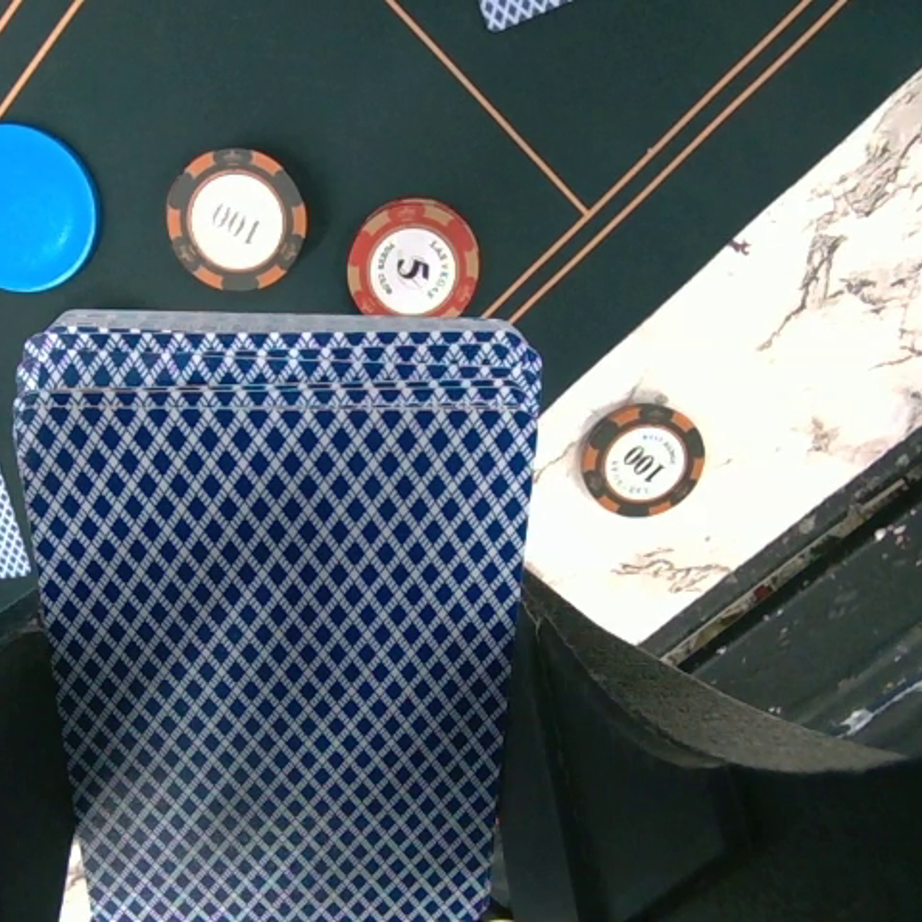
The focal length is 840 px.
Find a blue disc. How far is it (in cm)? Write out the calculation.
Position in the image: (16, 200)
Edges: (17, 125), (17, 291)
Apparent size = 291 - 125 = 166 px
Physical size ~ 4.9 cm
Depth = focal length * physical size / apparent size = 840 * 4.9 / 166 = 24.8 cm
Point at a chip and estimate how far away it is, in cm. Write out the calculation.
Position in the image: (237, 212)
Edges: (237, 148), (237, 289)
Apparent size = 289 - 148 = 141 px
Physical size ~ 3.9 cm
Depth = focal length * physical size / apparent size = 840 * 3.9 / 141 = 23.2 cm
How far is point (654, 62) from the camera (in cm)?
23.9
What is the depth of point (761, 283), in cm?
26.2
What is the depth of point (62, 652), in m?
0.11
